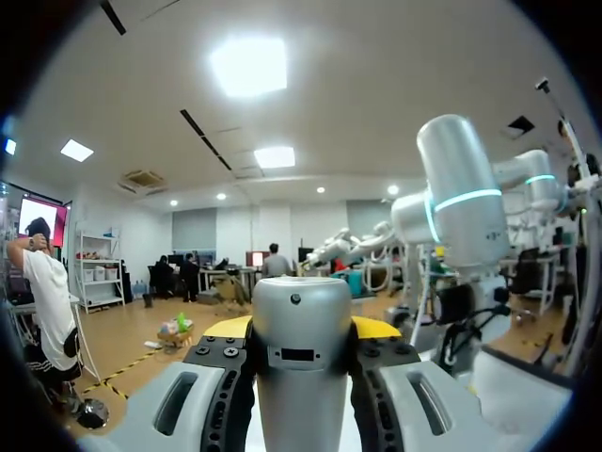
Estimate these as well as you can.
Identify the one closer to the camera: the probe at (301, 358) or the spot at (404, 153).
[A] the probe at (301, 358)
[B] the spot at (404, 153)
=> [A] the probe at (301, 358)
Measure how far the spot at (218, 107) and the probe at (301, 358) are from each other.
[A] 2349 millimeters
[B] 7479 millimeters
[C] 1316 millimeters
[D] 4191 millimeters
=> [A] 2349 millimeters
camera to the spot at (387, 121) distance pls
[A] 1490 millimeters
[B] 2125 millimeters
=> [B] 2125 millimeters
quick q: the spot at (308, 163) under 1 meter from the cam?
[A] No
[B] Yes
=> [A] No
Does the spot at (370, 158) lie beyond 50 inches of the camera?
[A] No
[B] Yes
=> [B] Yes
